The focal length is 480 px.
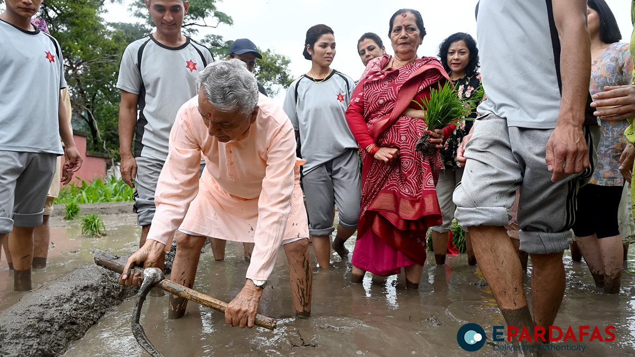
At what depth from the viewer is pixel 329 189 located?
4266 mm

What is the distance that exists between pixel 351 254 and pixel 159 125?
225cm

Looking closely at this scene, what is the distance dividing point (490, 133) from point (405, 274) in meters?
1.65

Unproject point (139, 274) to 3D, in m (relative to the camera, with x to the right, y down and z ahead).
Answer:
(-0.84, 0.45, 2.24)

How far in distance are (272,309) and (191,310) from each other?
486 millimetres

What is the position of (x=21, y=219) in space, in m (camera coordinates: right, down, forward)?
(-2.01, 0.28, 3.25)

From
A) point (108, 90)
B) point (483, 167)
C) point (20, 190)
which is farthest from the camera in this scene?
point (108, 90)

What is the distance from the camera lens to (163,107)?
11.6 ft

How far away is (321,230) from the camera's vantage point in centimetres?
412

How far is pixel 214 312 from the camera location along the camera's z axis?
284 cm

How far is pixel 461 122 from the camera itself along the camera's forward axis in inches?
169

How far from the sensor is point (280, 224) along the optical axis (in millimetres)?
2455

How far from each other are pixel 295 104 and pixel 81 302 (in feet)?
8.46

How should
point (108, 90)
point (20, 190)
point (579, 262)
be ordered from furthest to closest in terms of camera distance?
1. point (108, 90)
2. point (579, 262)
3. point (20, 190)

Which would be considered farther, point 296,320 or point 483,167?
point 296,320

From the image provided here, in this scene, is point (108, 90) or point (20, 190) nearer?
point (20, 190)

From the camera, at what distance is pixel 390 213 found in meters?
3.41

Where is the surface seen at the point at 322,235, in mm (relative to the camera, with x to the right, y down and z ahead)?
(43, 493, 4117)

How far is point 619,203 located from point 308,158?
7.93 feet

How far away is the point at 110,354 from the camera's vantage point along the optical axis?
2.28 metres

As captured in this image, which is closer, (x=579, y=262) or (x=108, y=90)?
(x=579, y=262)

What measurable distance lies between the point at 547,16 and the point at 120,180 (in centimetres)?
1109

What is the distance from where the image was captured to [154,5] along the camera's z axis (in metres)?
3.52
